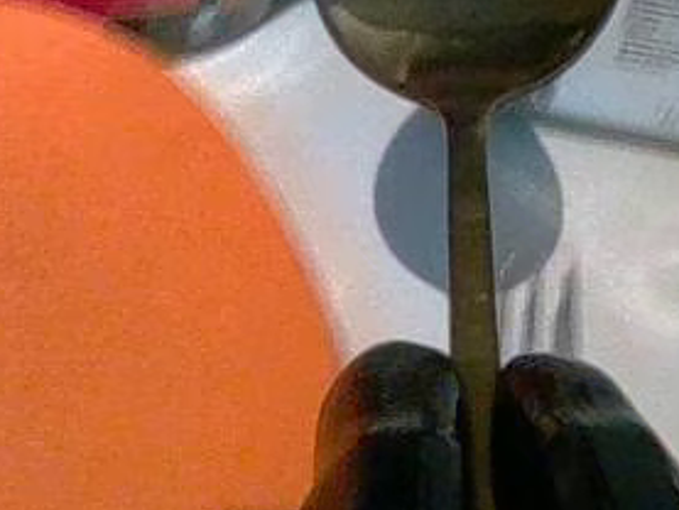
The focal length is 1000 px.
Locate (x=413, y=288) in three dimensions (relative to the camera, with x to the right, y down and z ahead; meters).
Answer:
(0.015, 0.007, 0.198)

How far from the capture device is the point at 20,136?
0.645ft

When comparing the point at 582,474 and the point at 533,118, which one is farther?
the point at 533,118

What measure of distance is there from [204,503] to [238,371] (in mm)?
24

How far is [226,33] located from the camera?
260mm

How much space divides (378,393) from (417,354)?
0.010 m

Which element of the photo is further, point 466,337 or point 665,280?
point 665,280

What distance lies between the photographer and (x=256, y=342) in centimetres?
16.6

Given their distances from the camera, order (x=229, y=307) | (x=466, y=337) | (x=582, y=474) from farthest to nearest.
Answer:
(x=229, y=307), (x=466, y=337), (x=582, y=474)

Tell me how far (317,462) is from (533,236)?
0.136 metres

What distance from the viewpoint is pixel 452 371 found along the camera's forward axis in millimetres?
98

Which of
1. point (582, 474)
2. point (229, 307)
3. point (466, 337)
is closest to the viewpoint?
point (582, 474)

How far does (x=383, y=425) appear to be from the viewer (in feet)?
0.269

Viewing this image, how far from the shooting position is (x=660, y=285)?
0.208 metres

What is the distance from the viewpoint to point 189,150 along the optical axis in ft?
0.644

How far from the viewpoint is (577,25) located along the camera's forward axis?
0.443ft

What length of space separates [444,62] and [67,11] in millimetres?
127

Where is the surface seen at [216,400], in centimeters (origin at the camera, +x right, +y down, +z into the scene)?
(-1.9, 2.3, 15.9)

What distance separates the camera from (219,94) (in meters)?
0.237

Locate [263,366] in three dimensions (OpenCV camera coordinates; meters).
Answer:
(-0.012, 0.018, 0.163)

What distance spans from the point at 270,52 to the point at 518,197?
7.6 cm

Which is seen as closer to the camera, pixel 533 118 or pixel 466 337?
pixel 466 337

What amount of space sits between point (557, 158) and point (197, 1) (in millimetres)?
95
